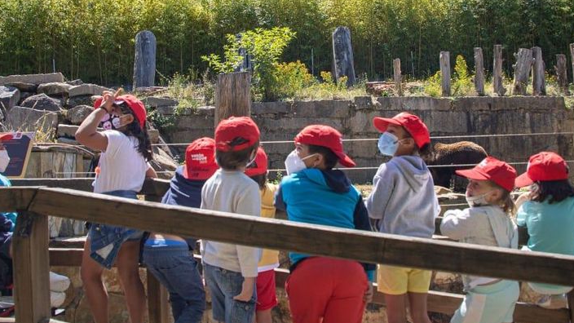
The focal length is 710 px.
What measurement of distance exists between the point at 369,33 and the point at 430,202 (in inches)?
564

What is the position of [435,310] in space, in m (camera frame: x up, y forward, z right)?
(-0.73, 3.48, 0.73)

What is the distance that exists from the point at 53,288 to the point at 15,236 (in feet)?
4.58

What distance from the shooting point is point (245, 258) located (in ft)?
9.19

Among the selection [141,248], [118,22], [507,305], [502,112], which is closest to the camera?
[507,305]

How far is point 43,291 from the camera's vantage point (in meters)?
2.35

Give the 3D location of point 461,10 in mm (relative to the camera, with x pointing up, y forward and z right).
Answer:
(3695, 17495, 4250)

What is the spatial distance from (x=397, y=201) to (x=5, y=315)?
203 cm

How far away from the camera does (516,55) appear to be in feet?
50.1

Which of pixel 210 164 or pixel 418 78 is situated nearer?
pixel 210 164

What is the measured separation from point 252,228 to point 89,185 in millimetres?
3029

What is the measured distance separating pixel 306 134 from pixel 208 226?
989 mm

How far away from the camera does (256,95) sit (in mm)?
13214

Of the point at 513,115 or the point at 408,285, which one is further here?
the point at 513,115

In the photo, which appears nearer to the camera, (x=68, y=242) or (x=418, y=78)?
(x=68, y=242)

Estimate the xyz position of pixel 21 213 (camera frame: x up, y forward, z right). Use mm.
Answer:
(-174, 2379, -892)

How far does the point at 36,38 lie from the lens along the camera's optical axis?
15.8 m

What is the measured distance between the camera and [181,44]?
54.2ft

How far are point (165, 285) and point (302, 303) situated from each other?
33.4 inches

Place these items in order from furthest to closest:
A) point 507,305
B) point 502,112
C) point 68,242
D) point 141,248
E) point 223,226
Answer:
point 502,112, point 68,242, point 141,248, point 507,305, point 223,226

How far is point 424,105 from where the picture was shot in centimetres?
1329

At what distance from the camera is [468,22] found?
57.3 feet

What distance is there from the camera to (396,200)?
3.31 m
